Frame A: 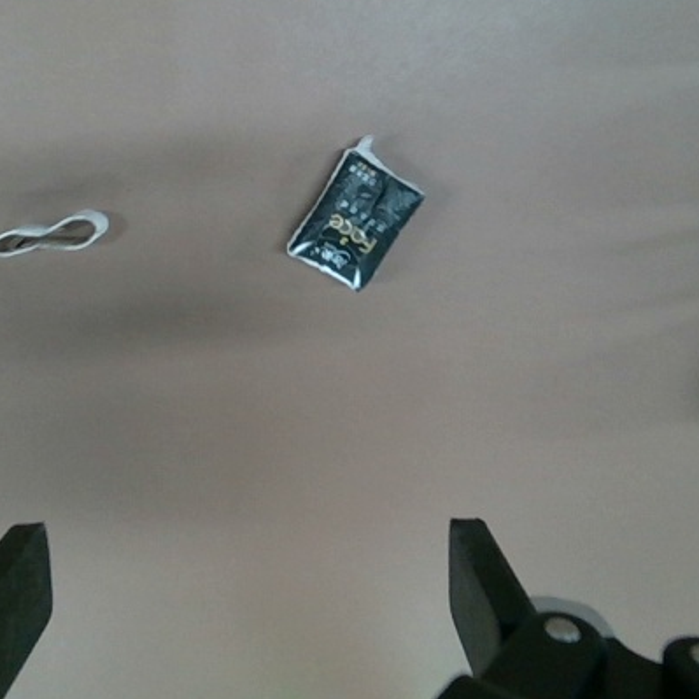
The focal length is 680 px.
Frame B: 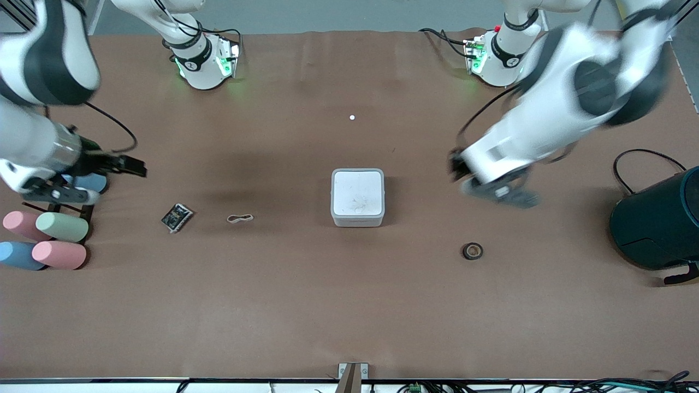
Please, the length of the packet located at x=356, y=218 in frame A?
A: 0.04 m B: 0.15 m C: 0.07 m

C

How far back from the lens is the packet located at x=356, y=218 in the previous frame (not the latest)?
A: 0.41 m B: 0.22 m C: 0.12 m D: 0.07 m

A

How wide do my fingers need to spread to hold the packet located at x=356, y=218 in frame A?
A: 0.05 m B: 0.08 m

A

